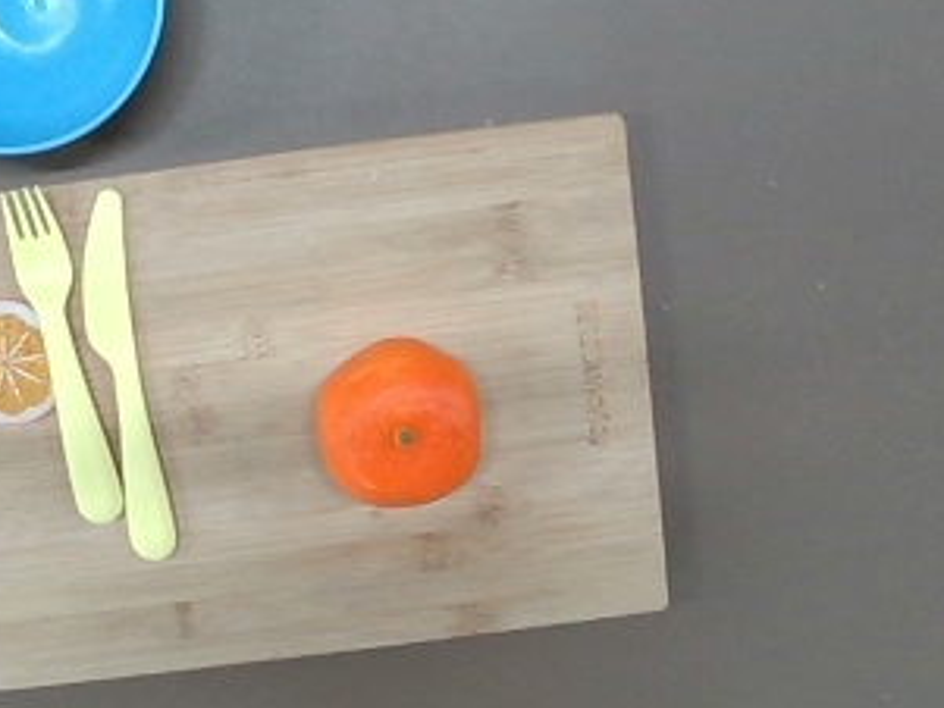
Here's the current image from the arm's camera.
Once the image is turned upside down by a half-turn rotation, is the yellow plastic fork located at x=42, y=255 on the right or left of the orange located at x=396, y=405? right
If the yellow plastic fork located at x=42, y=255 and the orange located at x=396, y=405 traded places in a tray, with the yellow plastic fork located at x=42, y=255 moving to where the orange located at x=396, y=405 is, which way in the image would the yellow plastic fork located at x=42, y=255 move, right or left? right
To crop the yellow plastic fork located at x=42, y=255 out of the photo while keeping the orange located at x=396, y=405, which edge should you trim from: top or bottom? top
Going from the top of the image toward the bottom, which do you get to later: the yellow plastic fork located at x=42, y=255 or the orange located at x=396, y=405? the orange
